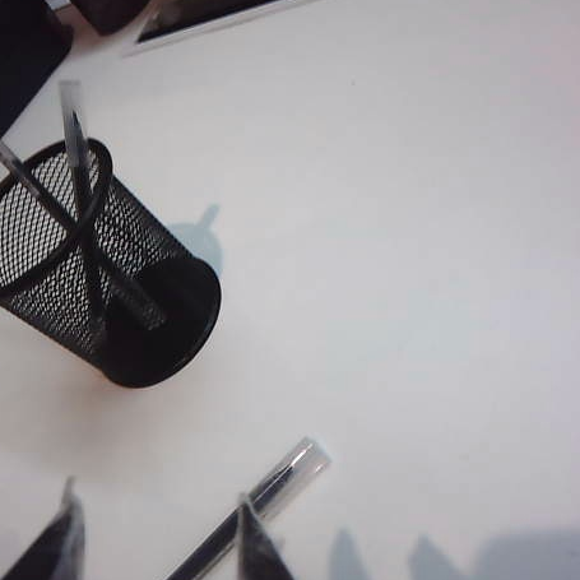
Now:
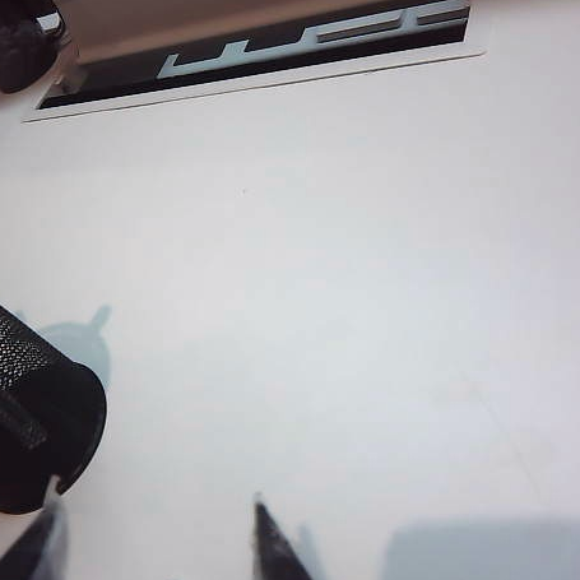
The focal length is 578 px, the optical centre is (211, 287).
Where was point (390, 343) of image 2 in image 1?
[525, 202]
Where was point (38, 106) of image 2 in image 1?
[137, 41]
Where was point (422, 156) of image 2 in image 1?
[552, 22]
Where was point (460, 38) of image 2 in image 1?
out of view
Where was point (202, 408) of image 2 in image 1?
[318, 284]
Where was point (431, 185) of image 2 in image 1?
[564, 48]
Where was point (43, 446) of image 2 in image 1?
[164, 322]
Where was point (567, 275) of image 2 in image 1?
out of view
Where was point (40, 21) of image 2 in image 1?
out of view
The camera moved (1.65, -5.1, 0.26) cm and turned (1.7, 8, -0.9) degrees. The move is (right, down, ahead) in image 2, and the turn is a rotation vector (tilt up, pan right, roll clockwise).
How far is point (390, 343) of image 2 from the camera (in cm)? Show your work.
Match in image 1: (525, 202)
Lens distortion: small
Corrected for the turn = (525, 202) rotated by (-1.7, -8, 0.9) degrees = (427, 228)
Shift in y = 228 - 343 = -115 px
Pixels from centre = 228 - 287 = -59 px
Depth = (focal length * move down - pixels from centre * move ahead) / shift = (578 * (-5.1) - (-59) * 0.26) / (-115) = (-2947.8 - (-15.34)) / (-115) = -2932.46 / (-115) = 25.5 cm
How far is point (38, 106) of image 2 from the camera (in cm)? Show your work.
Match in image 1: (137, 41)
Lens distortion: small
Corrected for the turn = (137, 41) rotated by (-1.7, -8, 0.9) degrees = (58, 53)
Shift in y = 53 - 106 = -53 px
Pixels from centre = 53 - 287 = -234 px
Depth = (focal length * move down - pixels from centre * move ahead) / shift = (578 * (-5.1) - (-234) * 0.26) / (-53) = (-2947.8 - (-60.84)) / (-53) = -2886.96 / (-53) = 54.5 cm
